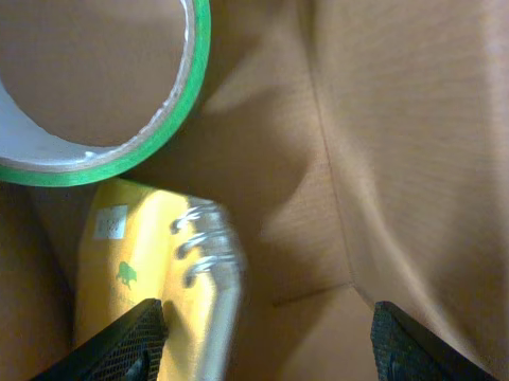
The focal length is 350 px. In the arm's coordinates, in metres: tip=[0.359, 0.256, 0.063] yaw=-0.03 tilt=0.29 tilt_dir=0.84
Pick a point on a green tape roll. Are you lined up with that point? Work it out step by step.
Green tape roll: at (10, 170)
Going straight down, the gripper lands at: (241, 231)
Offset right in the picture ≈ -0.071 m
Offset up in the picture ≈ 0.038 m
Picture right, in the arm's axes = (cos(yaw), sin(yaw)) = (cos(-0.03), sin(-0.03)) = (1.000, -0.030)
Picture up, in the arm's axes = (-sin(yaw), cos(yaw)) = (0.030, 1.000)
Move = offset right × picture right + offset up × picture up = -0.071 × (1.000, -0.030) + 0.038 × (0.030, 1.000) = (-0.070, 0.040) m
Goal = tip + move = (0.359, 0.256) + (-0.070, 0.040) = (0.289, 0.296) m
Distance to move = √((-0.070)² + 0.040²) = 0.081 m
Lined up (within 0.02 m)? 0.081 ≥ 0.02, so no
